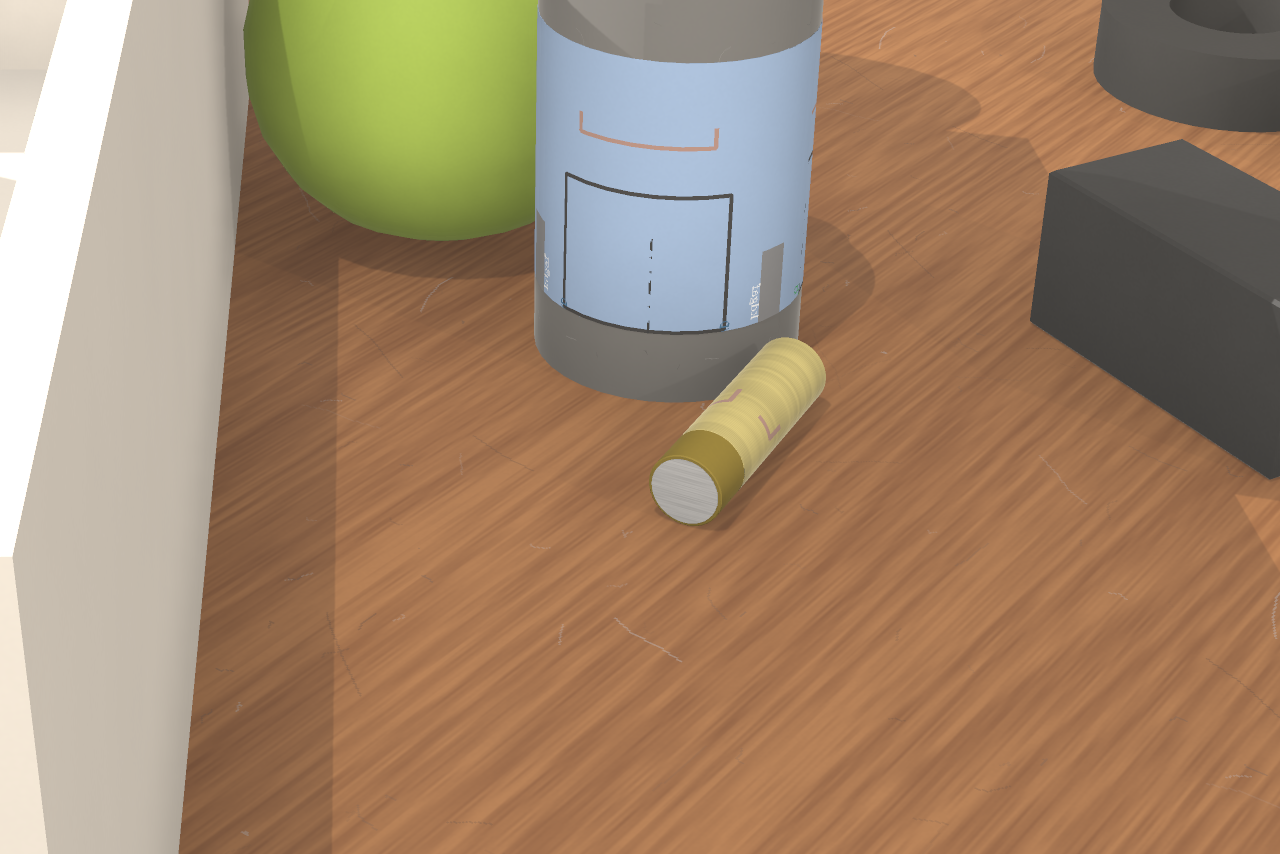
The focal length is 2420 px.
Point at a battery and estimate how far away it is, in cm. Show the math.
Position in the image: (737, 432)
Edges: (709, 406), (767, 456)
Apparent size = √((767 - 709)² + (456 - 406)²) = 77 px
Real size ≈ 1.4 cm
Depth = focal length · real size / apparent size = 2420 · 1.4 / 77 = 44.0 cm
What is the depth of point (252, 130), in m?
0.573
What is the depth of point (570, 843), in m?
0.357
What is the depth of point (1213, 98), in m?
0.589
